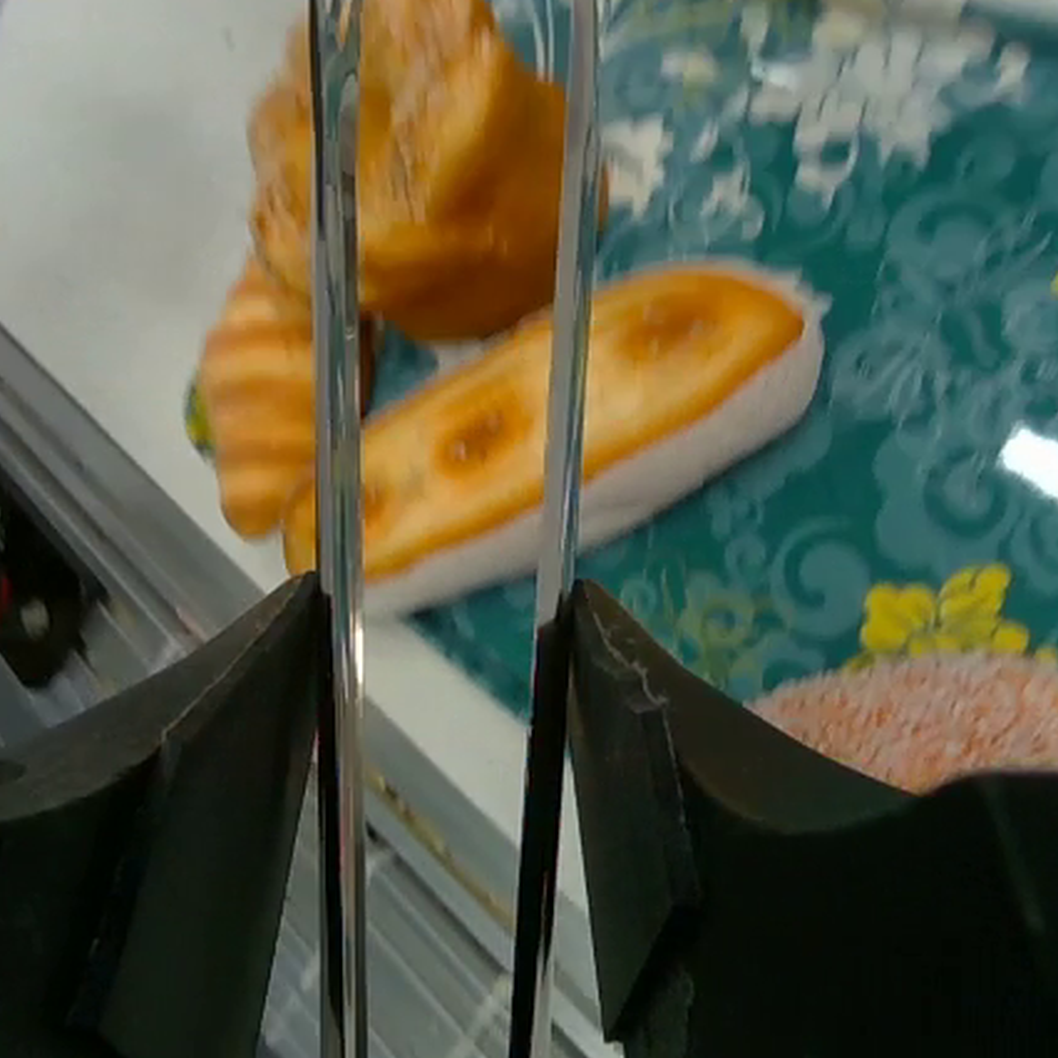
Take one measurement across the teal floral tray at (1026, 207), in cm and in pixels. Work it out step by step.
Physical size ≈ 20.1 cm
Edge pixels: (872, 653), (977, 6)
Apparent size = √((977 - 872)² + (653 - 6)²) = 655 px
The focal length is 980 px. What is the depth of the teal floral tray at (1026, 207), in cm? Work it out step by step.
Distance from the camera = focal length × physical size / apparent size = 980 × 20.1 / 655 = 30.1 cm
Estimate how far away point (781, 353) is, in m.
0.280
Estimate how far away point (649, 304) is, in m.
0.294
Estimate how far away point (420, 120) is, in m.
0.301
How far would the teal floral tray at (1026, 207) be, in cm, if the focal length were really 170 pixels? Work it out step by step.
Distance from the camera = focal length × physical size / apparent size = 170 × 20.1 / 655 = 5.2 cm
